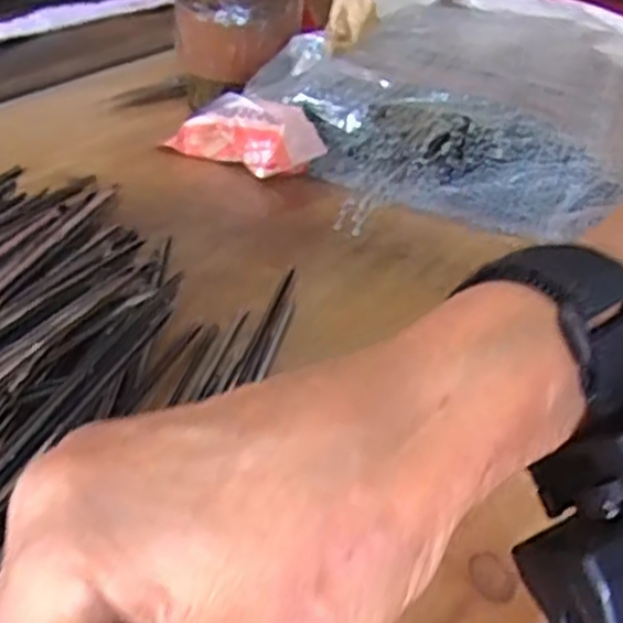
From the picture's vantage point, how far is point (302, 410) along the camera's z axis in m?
0.160

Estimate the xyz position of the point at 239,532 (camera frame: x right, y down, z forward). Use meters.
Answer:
(-0.013, 0.039, 0.148)

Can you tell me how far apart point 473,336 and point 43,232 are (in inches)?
11.67

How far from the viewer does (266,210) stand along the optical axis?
0.505m

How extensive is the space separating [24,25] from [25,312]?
1.321 ft

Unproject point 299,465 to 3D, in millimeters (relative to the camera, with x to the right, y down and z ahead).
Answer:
(-2, 28, 151)

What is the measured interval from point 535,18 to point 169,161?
1.218ft

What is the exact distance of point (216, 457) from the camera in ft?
0.510

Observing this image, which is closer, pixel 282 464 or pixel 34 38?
pixel 282 464

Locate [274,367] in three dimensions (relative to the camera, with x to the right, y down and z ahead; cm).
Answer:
(-1.8, 2.7, 39.4)

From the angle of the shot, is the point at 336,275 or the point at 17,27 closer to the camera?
the point at 336,275

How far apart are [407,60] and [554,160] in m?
0.140

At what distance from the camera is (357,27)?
689 mm

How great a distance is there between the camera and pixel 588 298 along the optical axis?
0.577ft

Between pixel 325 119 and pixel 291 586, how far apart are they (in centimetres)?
38.9

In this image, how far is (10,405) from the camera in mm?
317

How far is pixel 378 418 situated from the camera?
156mm

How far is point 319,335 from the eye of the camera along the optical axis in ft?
1.381

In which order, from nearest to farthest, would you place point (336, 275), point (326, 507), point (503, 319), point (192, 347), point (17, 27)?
point (326, 507) < point (503, 319) < point (192, 347) < point (336, 275) < point (17, 27)

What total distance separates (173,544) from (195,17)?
1.506ft

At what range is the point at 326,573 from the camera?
14.6 cm

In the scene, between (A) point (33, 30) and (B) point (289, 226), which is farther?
(A) point (33, 30)

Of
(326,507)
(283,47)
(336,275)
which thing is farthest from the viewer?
(283,47)
